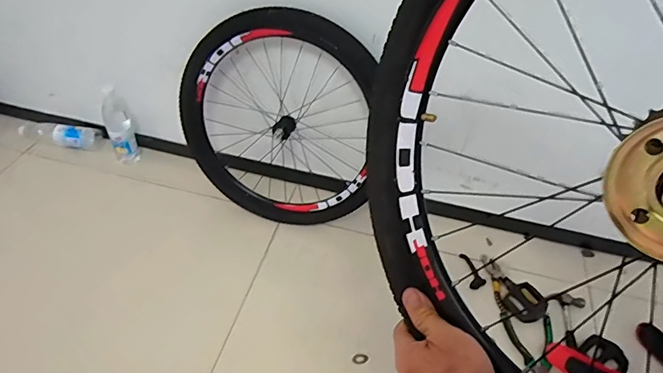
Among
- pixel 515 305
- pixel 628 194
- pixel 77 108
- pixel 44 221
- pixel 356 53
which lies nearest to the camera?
pixel 628 194

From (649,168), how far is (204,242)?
1.06 m

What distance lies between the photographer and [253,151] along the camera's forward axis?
130.8 cm

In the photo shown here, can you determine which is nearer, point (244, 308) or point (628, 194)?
point (628, 194)

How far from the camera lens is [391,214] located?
45.1cm

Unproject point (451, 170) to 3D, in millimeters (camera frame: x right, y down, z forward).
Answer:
(304, -41, 1154)

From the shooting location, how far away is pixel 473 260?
1161 mm

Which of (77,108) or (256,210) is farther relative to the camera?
(77,108)

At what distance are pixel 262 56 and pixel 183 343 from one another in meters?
0.67

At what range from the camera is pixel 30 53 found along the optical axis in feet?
4.03

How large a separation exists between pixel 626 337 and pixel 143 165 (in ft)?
4.18

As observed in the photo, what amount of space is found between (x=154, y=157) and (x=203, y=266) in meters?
0.37

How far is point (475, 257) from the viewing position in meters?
1.17

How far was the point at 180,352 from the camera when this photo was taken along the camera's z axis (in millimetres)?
1023

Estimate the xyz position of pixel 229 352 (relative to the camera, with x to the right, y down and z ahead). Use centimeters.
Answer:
(-22.7, 36.8, 101.4)

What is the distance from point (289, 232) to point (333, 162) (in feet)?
0.72

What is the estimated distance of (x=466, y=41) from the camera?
583 mm

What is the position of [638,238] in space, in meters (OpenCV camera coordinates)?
(0.193, 0.032, 0.287)

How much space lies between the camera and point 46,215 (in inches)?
46.46

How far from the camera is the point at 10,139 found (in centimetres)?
131.0

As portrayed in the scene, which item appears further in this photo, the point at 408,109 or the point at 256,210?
the point at 256,210

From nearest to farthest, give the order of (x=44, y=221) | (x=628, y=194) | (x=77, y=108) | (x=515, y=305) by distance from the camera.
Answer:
(x=628, y=194) < (x=515, y=305) < (x=44, y=221) < (x=77, y=108)

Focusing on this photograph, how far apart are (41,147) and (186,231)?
0.51 metres
